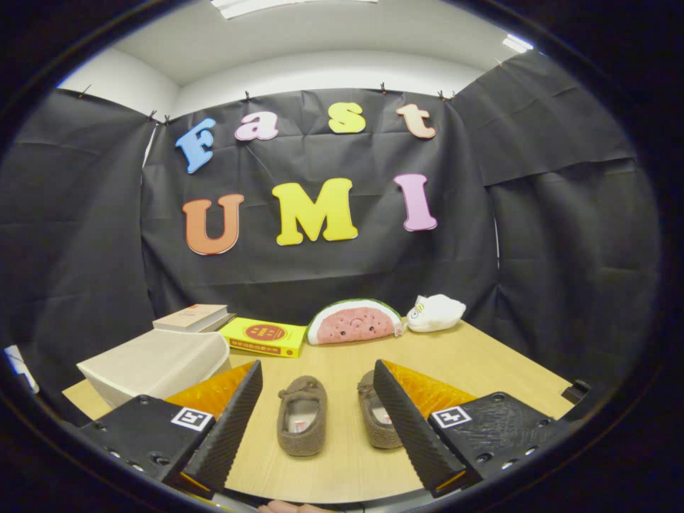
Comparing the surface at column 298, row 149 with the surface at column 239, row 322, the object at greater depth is the surface at column 298, row 149.
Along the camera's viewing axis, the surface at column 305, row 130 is 39.8 inches out.
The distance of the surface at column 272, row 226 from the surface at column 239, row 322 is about 20.2 inches.
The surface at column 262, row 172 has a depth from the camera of 39.3 inches.
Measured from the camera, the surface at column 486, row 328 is 39.3 inches away.
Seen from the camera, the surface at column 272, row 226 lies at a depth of 39.3 inches.
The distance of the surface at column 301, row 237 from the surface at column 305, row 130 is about 25.7 inches.
